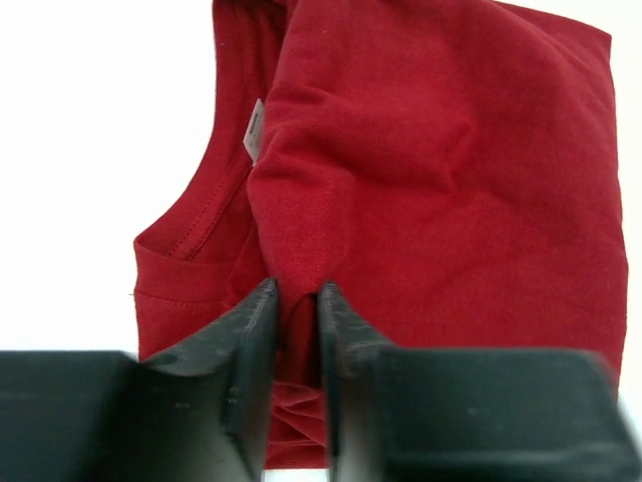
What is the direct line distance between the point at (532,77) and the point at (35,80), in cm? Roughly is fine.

26 cm.

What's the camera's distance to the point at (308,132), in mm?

171 mm.

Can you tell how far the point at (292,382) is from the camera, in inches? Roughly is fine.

5 in.

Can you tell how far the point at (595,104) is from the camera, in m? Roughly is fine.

0.20 m.

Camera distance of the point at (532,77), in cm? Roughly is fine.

19 cm.

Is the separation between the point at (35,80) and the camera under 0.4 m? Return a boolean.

True

